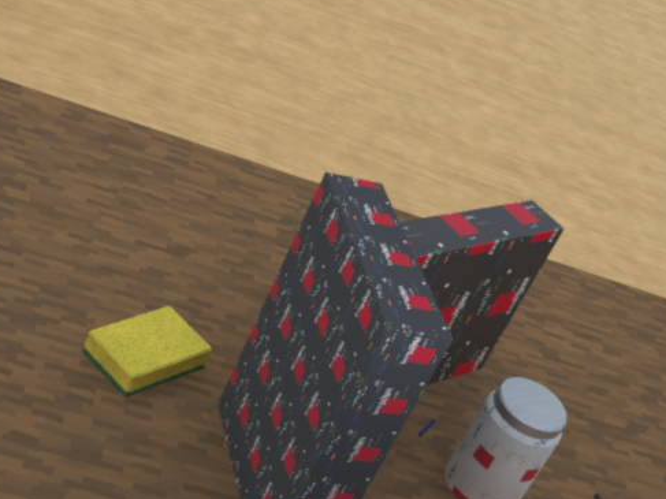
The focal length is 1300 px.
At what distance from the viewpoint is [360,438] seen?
3.436ft

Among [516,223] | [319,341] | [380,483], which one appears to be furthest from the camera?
[516,223]

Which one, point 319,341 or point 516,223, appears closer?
point 319,341

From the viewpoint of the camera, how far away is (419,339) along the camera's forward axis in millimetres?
993

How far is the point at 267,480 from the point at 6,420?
23.8cm

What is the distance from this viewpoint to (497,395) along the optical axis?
1261 mm

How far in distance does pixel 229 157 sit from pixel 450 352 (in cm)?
42.9

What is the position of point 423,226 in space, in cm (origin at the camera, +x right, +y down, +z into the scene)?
(8.9, -2.3, 128.4)

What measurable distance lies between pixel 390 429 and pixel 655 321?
0.81 m

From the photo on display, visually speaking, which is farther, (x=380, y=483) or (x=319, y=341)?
(x=380, y=483)

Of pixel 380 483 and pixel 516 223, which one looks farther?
pixel 516 223

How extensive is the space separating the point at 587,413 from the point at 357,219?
0.56 meters

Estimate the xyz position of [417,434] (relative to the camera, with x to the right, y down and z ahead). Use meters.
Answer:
(0.089, 0.193, 1.366)

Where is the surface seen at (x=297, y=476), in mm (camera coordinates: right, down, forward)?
(-30, 188, 1083)

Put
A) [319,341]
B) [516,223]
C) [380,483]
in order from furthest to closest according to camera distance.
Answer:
[516,223]
[380,483]
[319,341]

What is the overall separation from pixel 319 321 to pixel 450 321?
31.0 cm

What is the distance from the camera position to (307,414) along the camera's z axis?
1.08 meters

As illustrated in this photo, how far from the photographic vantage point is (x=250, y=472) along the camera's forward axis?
117.5cm

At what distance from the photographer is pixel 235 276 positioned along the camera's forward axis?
146.6cm

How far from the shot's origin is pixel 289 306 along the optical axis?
3.796 feet

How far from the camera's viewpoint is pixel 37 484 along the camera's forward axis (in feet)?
3.64

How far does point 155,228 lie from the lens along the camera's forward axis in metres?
1.48

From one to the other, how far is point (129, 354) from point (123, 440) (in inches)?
3.62
